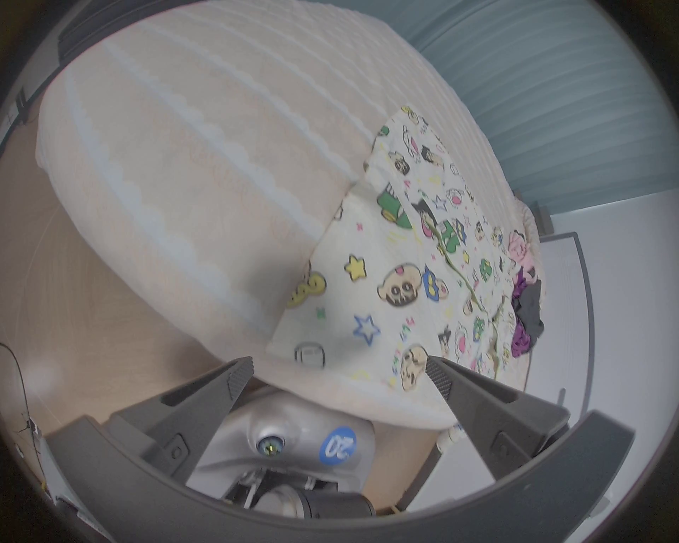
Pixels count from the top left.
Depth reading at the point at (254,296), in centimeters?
11.8
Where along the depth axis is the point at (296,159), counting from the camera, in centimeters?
14.3
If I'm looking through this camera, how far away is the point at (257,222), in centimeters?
12.2
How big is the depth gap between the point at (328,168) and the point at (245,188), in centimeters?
4.1
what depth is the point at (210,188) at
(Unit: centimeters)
10.5
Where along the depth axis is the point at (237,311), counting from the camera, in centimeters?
11.3
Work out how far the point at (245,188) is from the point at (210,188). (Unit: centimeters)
2.5
